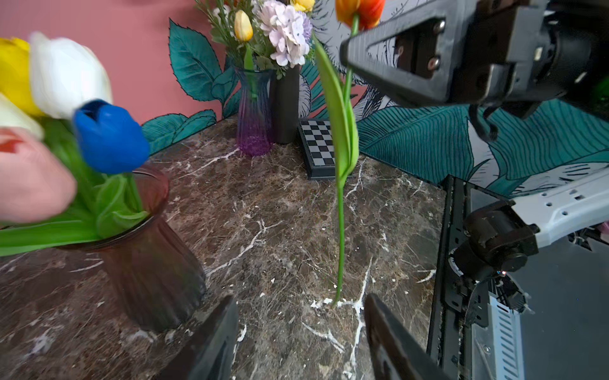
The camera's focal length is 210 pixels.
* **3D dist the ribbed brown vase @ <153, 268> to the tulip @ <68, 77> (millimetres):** 185
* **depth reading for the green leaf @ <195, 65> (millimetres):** 618
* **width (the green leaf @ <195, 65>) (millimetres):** 137
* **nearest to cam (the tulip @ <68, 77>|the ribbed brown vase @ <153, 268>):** tulip
